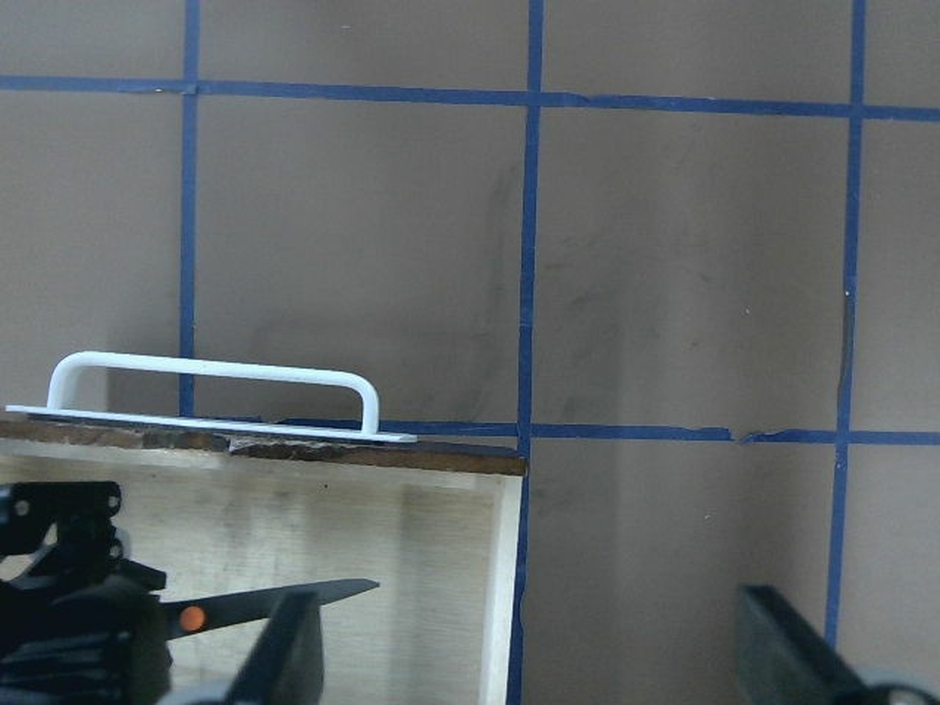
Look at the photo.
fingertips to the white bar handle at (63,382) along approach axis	19.1cm.
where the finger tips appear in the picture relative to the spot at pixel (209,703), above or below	Above.
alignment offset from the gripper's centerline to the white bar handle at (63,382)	Left: 22.2cm, then up: 2.6cm.
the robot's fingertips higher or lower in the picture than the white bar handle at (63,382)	Lower.
